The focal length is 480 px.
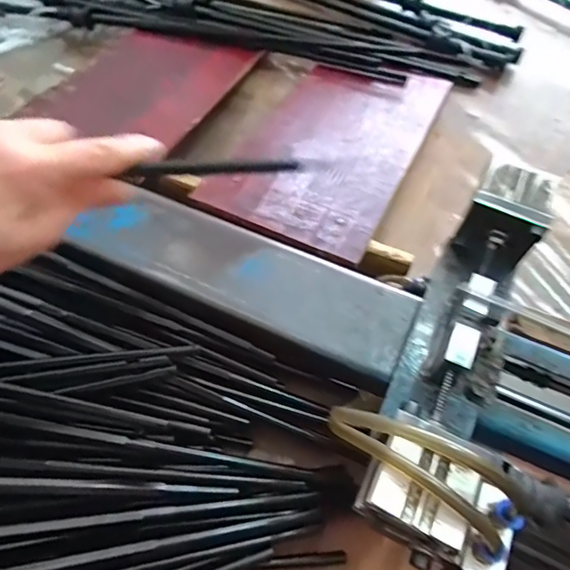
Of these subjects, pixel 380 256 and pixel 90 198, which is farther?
pixel 380 256

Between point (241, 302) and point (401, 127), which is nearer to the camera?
point (241, 302)

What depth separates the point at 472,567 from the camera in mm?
265

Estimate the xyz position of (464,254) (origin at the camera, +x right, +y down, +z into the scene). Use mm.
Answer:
(141, -24, 373)

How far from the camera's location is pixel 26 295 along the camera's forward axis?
1.276 ft

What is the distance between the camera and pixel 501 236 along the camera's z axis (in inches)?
13.85

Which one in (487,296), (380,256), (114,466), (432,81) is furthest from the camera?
(432,81)

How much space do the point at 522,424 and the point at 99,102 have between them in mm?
514

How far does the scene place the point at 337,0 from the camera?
700 mm

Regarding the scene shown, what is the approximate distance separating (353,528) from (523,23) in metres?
0.698

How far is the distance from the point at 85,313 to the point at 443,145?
1.471ft

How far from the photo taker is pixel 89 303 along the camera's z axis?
1.383 ft

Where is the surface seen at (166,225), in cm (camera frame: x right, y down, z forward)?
(-10.3, -5.2, 41.6)

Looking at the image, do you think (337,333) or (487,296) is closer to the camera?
(487,296)

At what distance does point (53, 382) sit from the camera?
35.8cm

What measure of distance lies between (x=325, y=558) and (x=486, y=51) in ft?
2.056

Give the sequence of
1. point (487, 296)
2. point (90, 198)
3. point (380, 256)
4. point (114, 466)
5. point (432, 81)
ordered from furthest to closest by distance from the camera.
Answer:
point (432, 81), point (380, 256), point (114, 466), point (487, 296), point (90, 198)

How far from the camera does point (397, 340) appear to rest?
1.197 feet

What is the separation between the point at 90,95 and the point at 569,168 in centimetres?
56.4

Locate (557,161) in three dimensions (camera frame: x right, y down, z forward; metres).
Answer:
(0.331, -0.150, 0.580)

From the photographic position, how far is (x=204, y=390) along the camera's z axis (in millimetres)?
378

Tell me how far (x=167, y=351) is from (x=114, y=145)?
167 millimetres

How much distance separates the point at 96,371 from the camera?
0.362 m
